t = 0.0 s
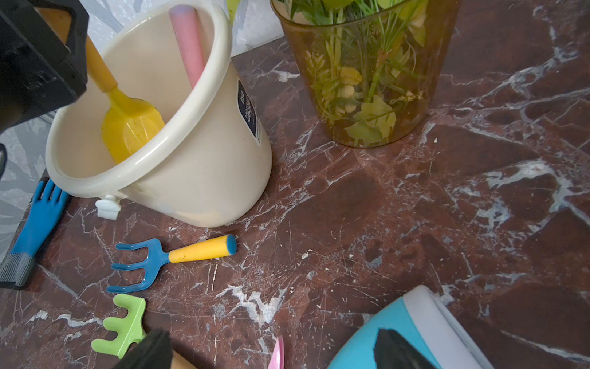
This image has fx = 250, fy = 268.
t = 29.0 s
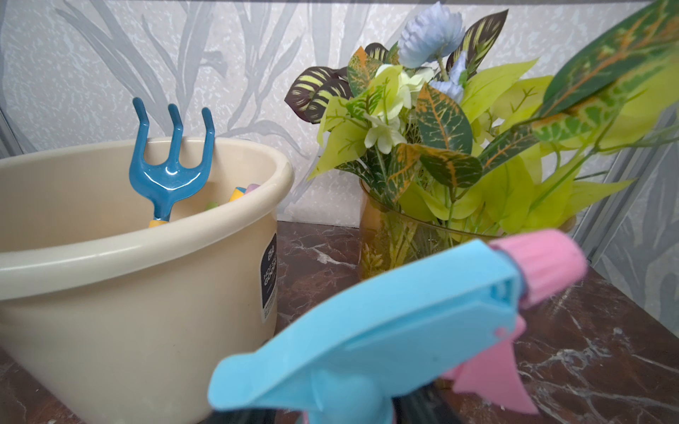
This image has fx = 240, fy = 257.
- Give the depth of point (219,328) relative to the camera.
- 15.8 cm
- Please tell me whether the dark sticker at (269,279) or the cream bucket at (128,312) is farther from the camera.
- The dark sticker
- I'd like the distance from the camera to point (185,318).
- 13.7 cm
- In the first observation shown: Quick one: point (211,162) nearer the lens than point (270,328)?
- Yes
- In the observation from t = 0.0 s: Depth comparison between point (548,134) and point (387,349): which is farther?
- Point (548,134)
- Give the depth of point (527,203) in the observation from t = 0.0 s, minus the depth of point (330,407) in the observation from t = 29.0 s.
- 18.9 cm
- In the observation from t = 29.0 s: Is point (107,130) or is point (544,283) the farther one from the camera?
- Point (107,130)
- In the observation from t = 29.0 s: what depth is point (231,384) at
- 6.6 cm
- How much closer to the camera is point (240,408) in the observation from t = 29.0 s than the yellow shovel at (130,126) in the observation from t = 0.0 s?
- 18.1 cm
